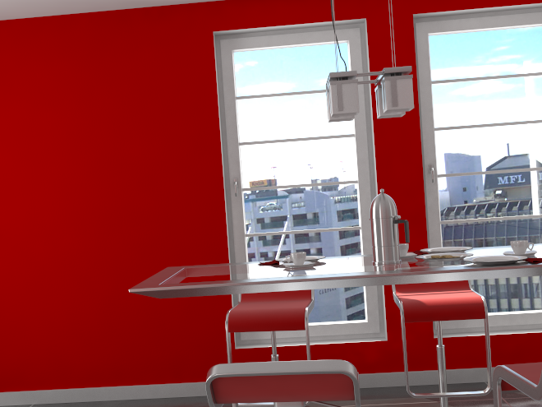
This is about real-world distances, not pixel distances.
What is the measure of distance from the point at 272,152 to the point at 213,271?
210 centimetres

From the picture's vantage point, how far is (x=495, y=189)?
192 inches

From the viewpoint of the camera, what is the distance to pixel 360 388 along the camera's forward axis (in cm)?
478

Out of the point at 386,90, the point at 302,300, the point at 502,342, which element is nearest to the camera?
the point at 386,90

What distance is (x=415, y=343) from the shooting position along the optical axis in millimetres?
4790

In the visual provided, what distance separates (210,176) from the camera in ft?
15.8

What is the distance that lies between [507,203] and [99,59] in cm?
287

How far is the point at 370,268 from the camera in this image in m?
2.67

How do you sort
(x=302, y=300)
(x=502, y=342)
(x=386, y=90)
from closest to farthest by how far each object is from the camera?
1. (x=386, y=90)
2. (x=302, y=300)
3. (x=502, y=342)

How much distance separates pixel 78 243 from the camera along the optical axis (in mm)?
4842

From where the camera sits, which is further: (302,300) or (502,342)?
(502,342)

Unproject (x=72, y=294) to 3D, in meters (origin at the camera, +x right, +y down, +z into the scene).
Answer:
(-1.34, 0.61, 4.84)

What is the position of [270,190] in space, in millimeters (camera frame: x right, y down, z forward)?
(-4, -88, 4929)

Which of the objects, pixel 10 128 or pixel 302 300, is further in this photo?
pixel 10 128

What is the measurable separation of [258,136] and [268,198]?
427 mm

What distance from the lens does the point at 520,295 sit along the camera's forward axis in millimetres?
4890

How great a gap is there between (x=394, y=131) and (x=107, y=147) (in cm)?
190

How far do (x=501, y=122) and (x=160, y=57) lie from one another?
7.51ft

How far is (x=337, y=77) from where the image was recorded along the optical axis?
2732mm

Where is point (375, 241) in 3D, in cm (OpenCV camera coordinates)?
(40, 15, 282)

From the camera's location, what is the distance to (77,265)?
4841 millimetres

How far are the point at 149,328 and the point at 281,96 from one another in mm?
1788

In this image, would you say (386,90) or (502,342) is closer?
(386,90)
